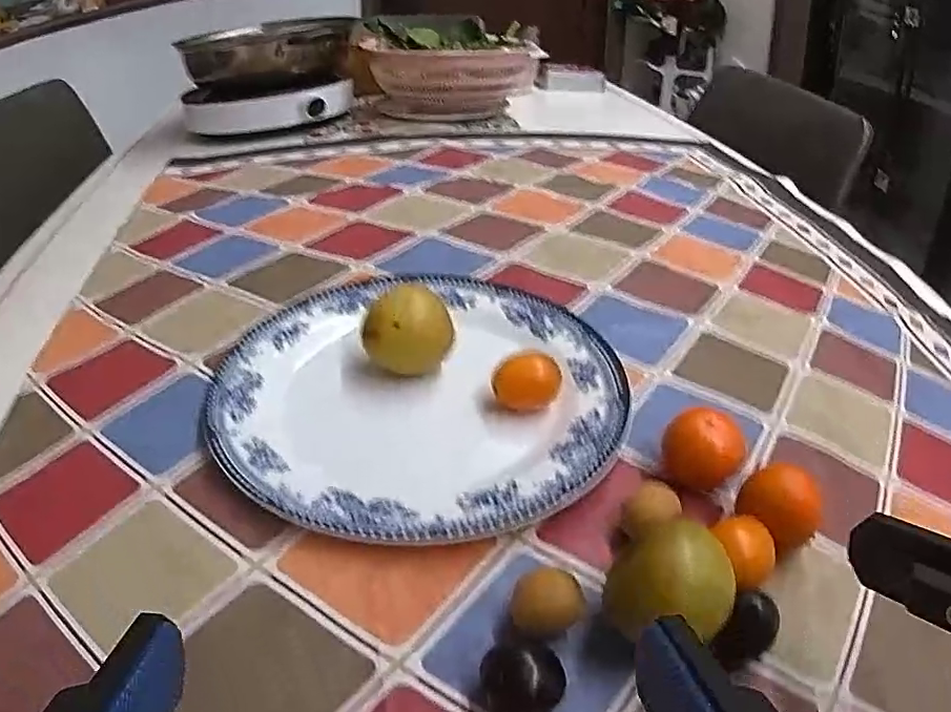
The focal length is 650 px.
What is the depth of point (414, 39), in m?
0.83
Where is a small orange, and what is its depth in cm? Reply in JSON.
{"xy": [528, 381], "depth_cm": 31.2}
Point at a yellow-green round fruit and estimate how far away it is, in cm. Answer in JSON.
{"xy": [406, 331], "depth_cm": 32.1}
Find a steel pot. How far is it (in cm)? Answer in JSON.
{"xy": [267, 55], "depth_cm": 71.2}
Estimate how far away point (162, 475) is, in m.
0.31
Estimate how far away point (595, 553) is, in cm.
26.2
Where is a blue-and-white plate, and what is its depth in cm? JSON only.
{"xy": [248, 461], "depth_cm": 29.3}
